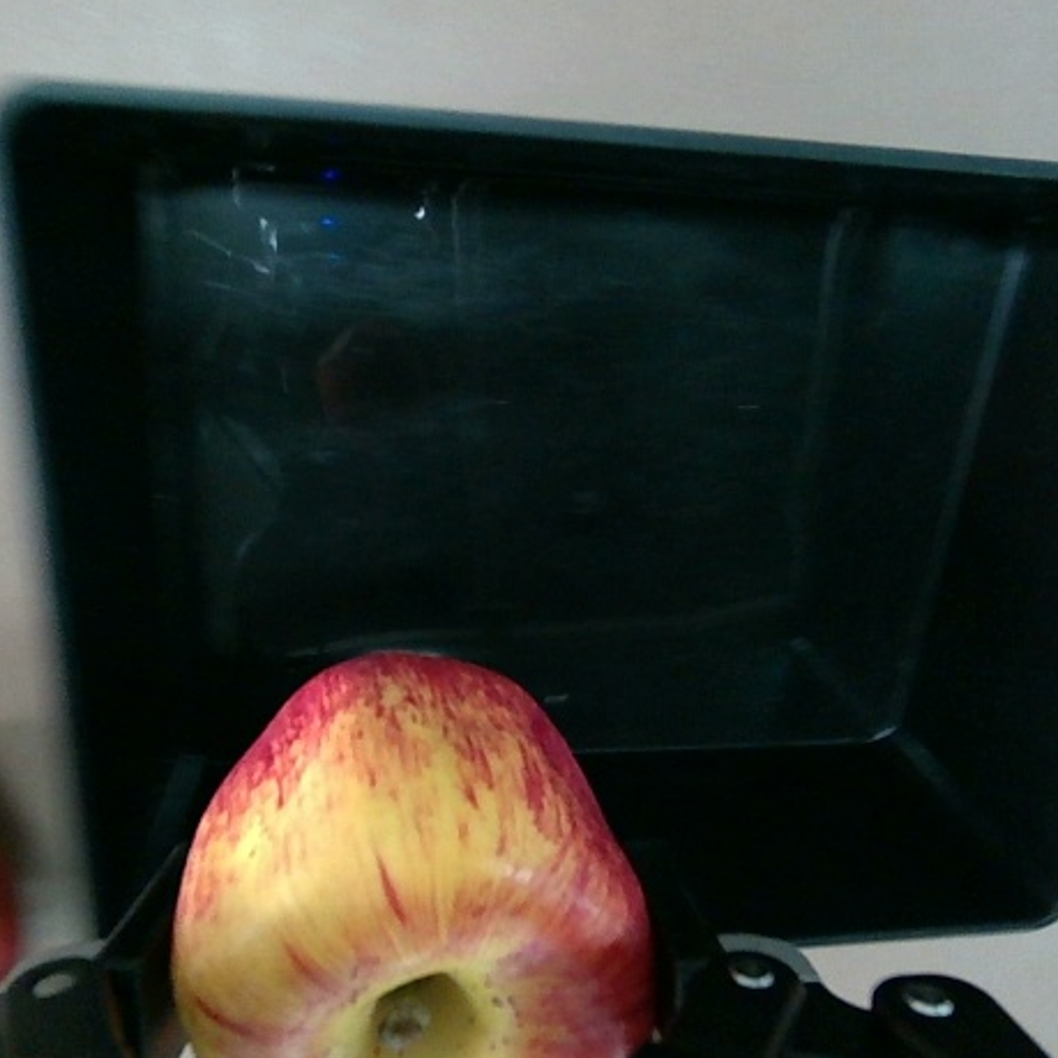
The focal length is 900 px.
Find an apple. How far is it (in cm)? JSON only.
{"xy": [409, 842], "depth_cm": 11.3}
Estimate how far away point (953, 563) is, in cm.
36.0
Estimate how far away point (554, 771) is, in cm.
13.0
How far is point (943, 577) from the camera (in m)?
0.36
